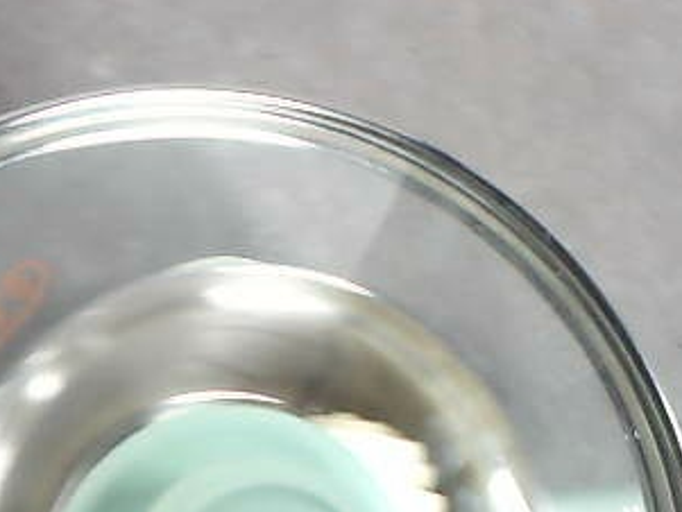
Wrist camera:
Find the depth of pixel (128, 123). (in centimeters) 15.5 cm
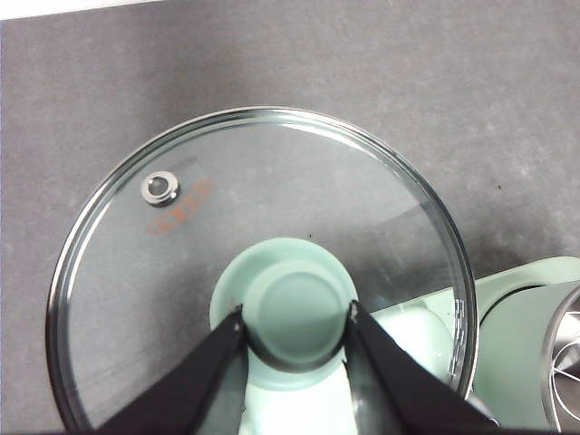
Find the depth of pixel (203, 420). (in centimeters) 8.0 cm
